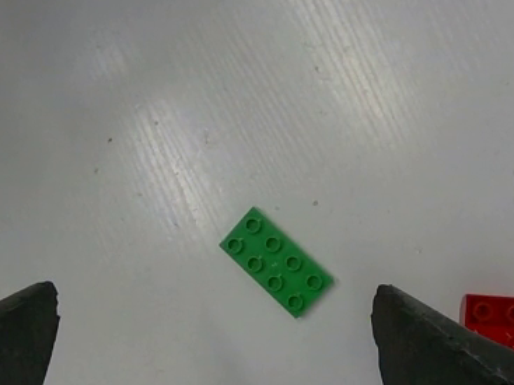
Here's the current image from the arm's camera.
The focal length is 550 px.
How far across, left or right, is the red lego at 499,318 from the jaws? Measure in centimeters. That's 14.4 centimetres right.
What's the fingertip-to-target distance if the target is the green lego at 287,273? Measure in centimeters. Something like 17.6 centimetres.
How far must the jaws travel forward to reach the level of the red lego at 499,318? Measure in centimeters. Something like 6.6 centimetres.
